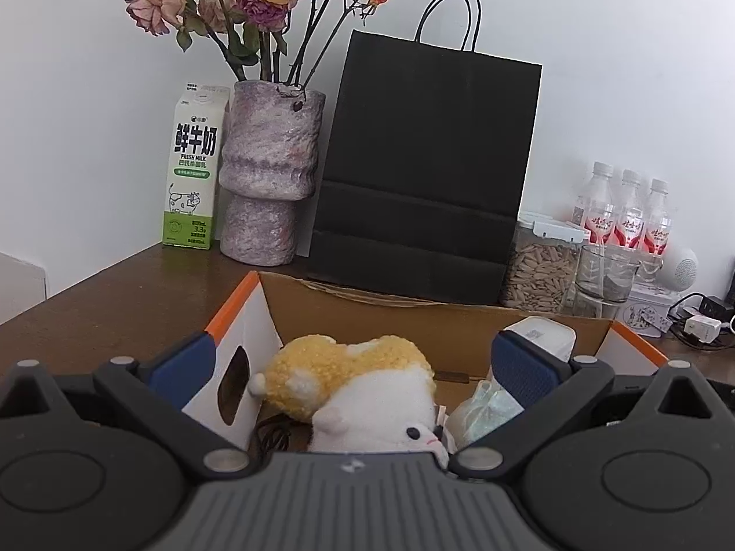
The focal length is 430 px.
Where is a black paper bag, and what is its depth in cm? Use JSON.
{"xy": [430, 141], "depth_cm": 52.2}
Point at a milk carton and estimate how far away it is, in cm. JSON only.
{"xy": [198, 131], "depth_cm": 55.5}
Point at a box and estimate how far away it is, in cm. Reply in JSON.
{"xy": [323, 311], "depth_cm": 33.9}
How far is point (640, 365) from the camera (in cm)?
28.6
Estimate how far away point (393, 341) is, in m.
0.250
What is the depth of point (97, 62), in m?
0.642
